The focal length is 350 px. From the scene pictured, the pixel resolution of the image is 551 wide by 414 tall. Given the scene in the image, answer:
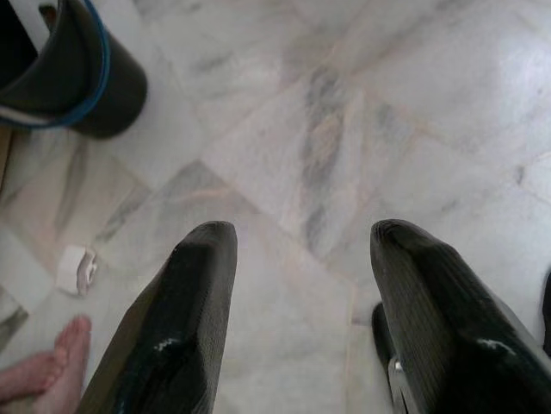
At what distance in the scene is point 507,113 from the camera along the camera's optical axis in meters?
0.622

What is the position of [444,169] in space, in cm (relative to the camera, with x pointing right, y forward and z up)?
(30.2, 62.9, 7.0)

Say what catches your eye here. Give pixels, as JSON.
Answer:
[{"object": "bin", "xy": [69, 65]}]

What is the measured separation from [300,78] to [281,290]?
1.450 feet

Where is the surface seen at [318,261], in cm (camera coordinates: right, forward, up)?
(7.6, 66.0, -10.1)

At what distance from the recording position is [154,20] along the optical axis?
34.27 inches

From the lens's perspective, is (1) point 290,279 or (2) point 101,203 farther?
(2) point 101,203

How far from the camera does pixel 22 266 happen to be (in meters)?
0.853

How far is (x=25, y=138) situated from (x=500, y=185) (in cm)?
110.1

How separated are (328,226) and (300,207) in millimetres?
67

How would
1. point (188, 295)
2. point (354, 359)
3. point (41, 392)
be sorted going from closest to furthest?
point (188, 295) → point (354, 359) → point (41, 392)

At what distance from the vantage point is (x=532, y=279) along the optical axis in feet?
1.840

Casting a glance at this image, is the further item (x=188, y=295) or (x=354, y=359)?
(x=354, y=359)

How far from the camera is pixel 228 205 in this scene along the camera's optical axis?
0.729 meters

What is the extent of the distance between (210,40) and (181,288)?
884mm

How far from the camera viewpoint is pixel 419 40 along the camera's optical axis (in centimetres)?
68.7

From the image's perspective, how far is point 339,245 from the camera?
2.148ft

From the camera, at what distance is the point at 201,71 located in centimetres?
82.2
